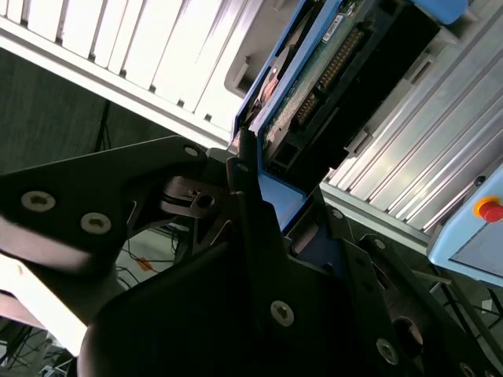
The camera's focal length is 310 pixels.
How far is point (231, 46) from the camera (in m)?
0.38
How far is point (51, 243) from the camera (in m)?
0.06
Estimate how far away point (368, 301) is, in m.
0.08
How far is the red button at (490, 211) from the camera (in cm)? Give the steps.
True span: about 2.9 cm
Endpoints: (490, 202), (490, 222)
Apparent span = 222 - 202 = 20 px
Distance from the camera = focal length * true span / apparent span = 310 * 2.9 / 20 = 45.0 cm
